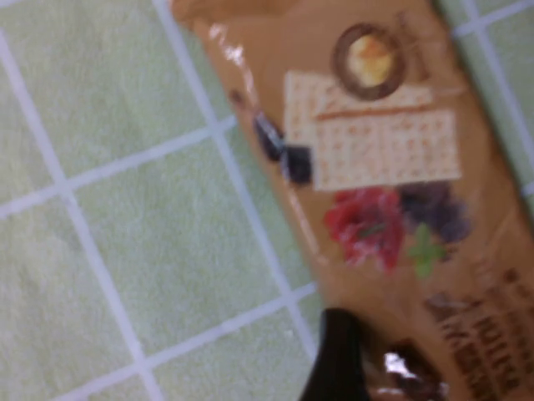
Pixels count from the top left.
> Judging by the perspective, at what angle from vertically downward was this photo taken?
10°
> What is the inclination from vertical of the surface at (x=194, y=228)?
90°
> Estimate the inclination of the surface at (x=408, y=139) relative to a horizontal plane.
2°
